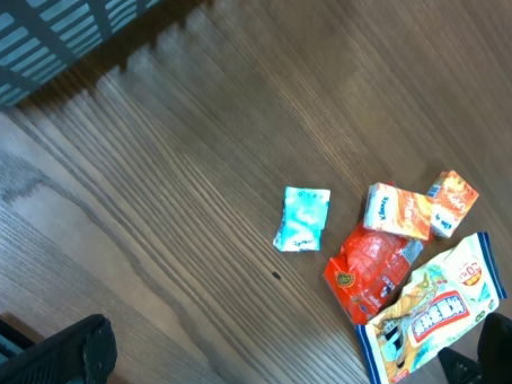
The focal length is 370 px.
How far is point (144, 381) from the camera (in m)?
0.398
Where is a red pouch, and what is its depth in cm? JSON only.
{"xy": [365, 271], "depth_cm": 43.1}
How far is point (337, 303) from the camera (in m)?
0.464
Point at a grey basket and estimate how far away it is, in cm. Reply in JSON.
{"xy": [9, 41], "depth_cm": 20.5}
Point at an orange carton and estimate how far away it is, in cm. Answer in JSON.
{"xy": [452, 193], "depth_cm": 46.8}
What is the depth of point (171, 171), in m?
0.381
